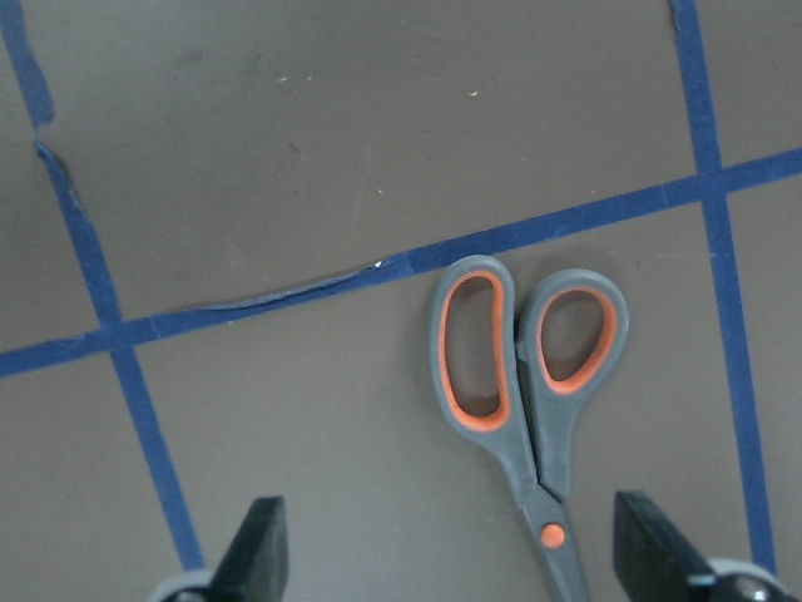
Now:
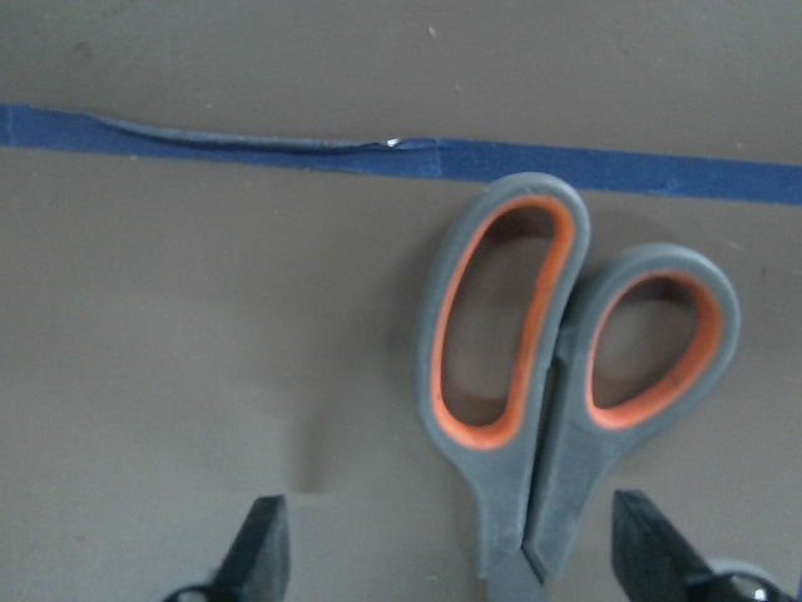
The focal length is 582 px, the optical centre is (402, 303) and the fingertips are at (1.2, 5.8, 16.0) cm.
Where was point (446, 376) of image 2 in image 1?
[457, 391]
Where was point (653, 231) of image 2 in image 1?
[555, 261]
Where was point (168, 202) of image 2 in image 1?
[257, 341]
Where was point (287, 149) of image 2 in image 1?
[317, 288]
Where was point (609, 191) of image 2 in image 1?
[520, 247]
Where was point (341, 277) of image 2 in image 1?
[372, 352]
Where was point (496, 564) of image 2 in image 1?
[526, 498]
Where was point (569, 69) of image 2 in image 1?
[470, 184]
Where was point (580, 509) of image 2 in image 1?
[566, 448]
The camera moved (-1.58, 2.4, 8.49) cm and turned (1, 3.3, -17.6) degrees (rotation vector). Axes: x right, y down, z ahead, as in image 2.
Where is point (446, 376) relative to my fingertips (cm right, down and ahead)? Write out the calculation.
Match in image 1: (457, 391)
Lens distortion: small
Without the rotation = (457, 391) rotated by (-1, -3.3, 17.6) degrees = (393, 408)
Shift in x = 393 - 446 = -53 px
Pixels from centre = 393 - 402 = -9 px
Depth = (focal length * move right - pixels from centre * move ahead) / shift = (582 * (-1.58) - (-9) * 8.49) / (-53) = (-919.56 - (-76.41)) / (-53) = -843.15 / (-53) = 15.9 cm
Right of the camera = (x - centre x) * depth / focal length = (446 - 402) * 15.9 / 582 = 1.2 cm
Down from the camera = (y - centre y) * depth / focal length = (376 - 303) * 15.9 / 582 = 2.0 cm
Offset = (right, down, depth) - fingertips = (1.2, 2.0, 15.9) - (1.2, 5.8, 16.0) = (0.0, -3.8, -0.1) cm
Between the fingers? no
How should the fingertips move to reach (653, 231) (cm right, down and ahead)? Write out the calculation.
Match in image 1: (555, 261)
Lens distortion: small
Without the rotation = (555, 261) rotated by (-1, -3.3, 17.6) degrees = (524, 314)
Shift in x = 524 - 653 = -129 px
Pixels from centre = 524 - 402 = 122 px
Depth = (focal length * move right - pixels from centre * move ahead) / shift = (582 * (-1.58) - 122 * 8.49) / (-129) = (-919.56 - 1035.78) / (-129) = -1955.34 / (-129) = 15.2 cm
Right of the camera = (x - centre x) * depth / focal length = (653 - 402) * 15.2 / 582 = 6.6 cm
Down from the camera = (y - centre y) * depth / focal length = (231 - 303) * 15.2 / 582 = -1.9 cm
Offset = (right, down, depth) - fingertips = (6.6, -1.9, 15.2) - (1.2, 5.8, 16.0) = (5.4, -7.7, -0.8) cm
Between the fingers? no
